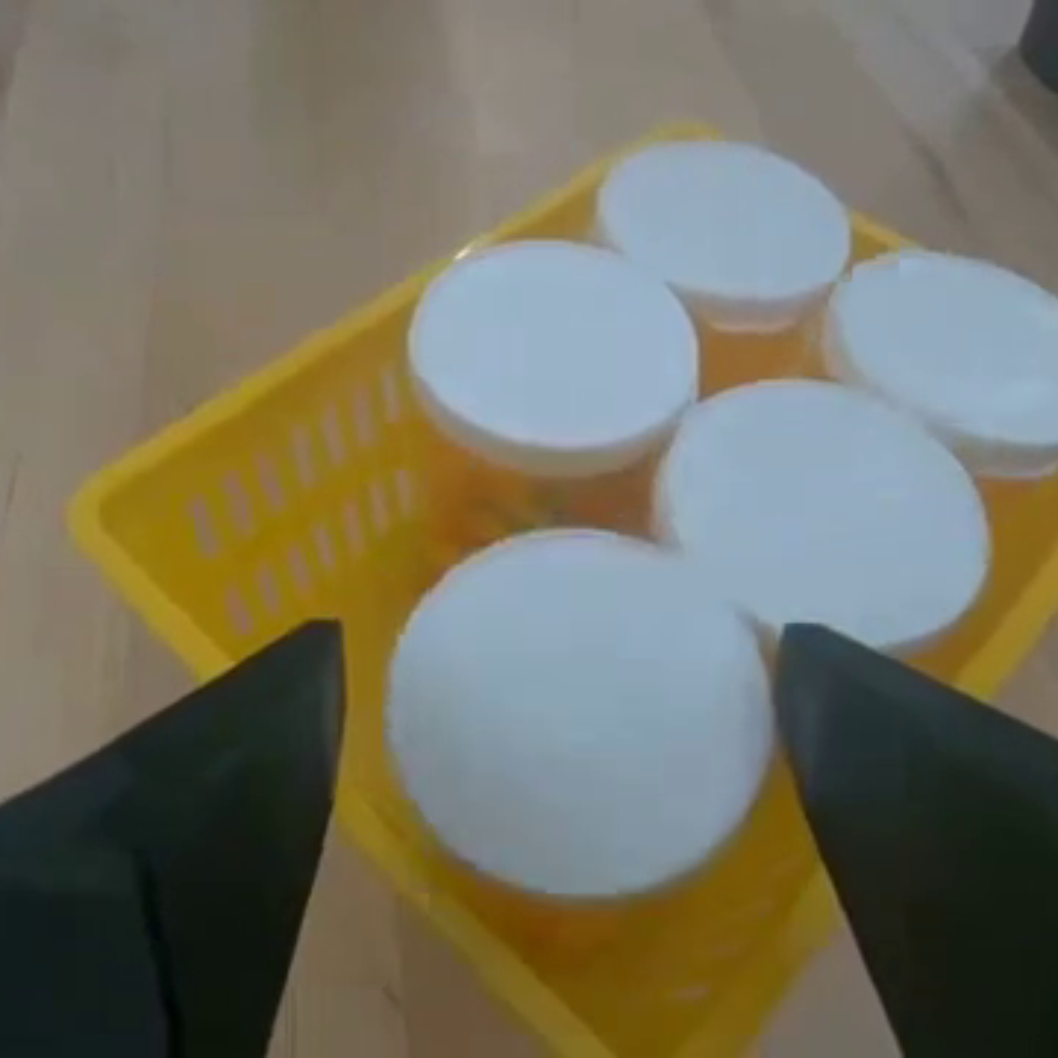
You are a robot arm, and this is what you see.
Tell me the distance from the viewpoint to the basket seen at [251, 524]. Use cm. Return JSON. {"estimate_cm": 16.4}
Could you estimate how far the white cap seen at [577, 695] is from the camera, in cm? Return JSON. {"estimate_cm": 11.4}
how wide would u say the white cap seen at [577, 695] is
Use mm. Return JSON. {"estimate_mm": 45}
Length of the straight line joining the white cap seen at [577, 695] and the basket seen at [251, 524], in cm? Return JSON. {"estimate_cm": 7.4}
